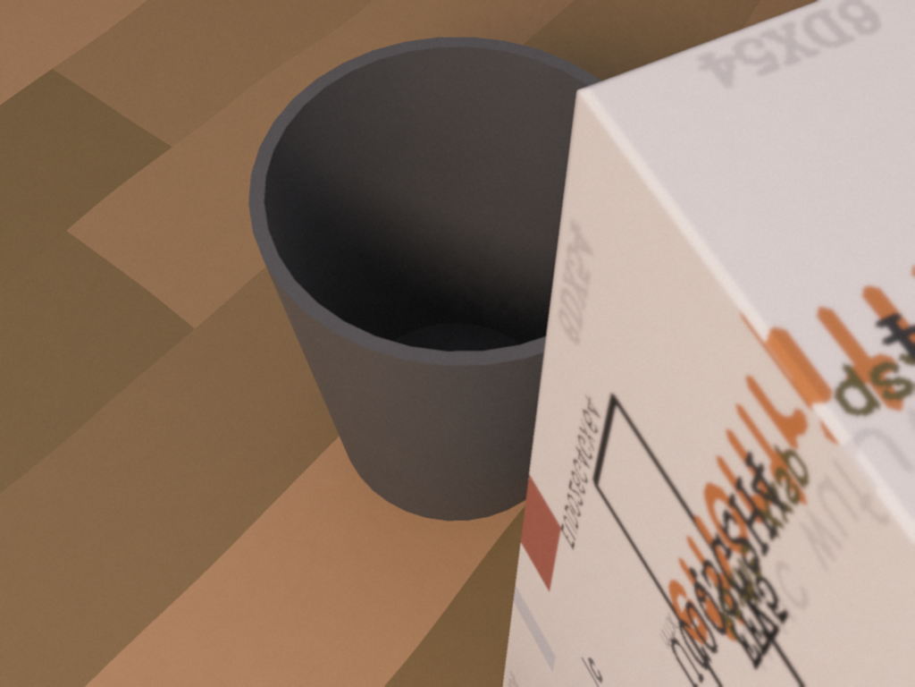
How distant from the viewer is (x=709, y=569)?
0.154m

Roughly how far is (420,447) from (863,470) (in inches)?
6.77

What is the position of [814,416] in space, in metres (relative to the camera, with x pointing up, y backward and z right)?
(-0.006, -0.117, 0.031)

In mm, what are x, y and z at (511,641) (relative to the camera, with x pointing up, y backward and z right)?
(-60, -268, 11)

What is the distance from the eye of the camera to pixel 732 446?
0.136 metres

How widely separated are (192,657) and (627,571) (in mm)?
152

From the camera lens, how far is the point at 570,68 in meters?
0.280

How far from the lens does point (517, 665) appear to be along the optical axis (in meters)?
0.271

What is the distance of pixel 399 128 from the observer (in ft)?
0.973

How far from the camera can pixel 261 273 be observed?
1.187 feet

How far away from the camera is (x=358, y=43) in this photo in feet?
1.343

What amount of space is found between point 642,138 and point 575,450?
0.202 ft

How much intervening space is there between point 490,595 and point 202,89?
0.590 feet

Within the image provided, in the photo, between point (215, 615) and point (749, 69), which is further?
point (215, 615)

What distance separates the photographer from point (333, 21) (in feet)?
1.359

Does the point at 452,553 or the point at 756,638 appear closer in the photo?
the point at 756,638

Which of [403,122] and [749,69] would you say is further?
[403,122]
